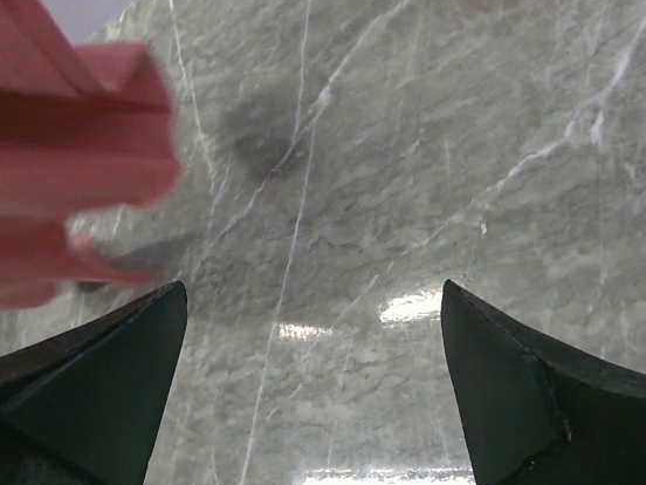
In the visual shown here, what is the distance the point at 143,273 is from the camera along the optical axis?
493 mm

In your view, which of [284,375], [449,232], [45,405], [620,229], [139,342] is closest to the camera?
[45,405]

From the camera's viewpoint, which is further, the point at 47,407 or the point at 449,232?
the point at 449,232

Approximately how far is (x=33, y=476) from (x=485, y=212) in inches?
11.40

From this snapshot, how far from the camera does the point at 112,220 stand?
0.541 meters

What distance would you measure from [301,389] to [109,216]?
33.4 centimetres

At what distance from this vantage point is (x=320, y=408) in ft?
1.153

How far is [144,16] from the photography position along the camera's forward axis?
587mm

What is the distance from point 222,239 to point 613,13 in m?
0.351

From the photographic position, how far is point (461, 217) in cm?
31.9

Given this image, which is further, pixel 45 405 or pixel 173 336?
pixel 173 336

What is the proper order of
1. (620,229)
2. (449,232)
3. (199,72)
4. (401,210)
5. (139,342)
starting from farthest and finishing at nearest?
(199,72) → (401,210) → (449,232) → (620,229) → (139,342)

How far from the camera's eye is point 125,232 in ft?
1.720

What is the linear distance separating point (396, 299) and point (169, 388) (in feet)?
0.737

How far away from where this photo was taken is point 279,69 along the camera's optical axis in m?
0.440

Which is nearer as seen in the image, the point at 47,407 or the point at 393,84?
the point at 47,407

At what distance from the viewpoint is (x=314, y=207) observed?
38.8cm

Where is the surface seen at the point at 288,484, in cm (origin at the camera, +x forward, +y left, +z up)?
(35.4, 2.6, -18.6)

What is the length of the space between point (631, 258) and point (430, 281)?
0.398ft

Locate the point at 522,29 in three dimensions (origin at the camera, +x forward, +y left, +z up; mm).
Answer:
(319, -141, 150)

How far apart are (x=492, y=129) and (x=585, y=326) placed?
5.61 inches

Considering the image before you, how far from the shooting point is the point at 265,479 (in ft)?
1.201

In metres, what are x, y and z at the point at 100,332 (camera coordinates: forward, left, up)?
(0.100, 0.048, -0.019)
